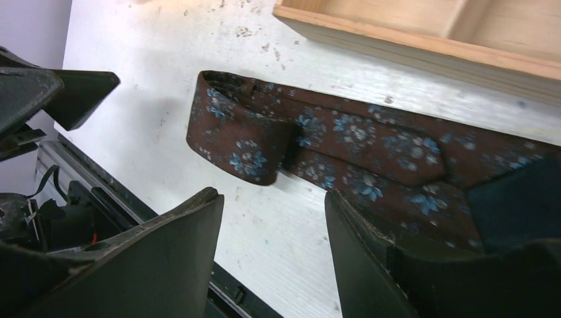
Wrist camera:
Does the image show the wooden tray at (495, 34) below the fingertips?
No.
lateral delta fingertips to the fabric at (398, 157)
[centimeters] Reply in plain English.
The TCP must translate sideways to align with the fabric at (398, 157), by 7.7 centimeters to the right.
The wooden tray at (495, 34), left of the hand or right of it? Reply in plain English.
In the photo, the wooden tray at (495, 34) is found to the right of the gripper.
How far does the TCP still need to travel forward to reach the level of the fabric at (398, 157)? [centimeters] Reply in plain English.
The gripper's remaining advance to be level with the fabric at (398, 157) is 3.2 centimeters.
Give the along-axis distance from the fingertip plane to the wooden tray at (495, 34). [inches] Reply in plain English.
Along where the gripper points, the separation between its tips and the wooden tray at (495, 34) is 2.9 inches.
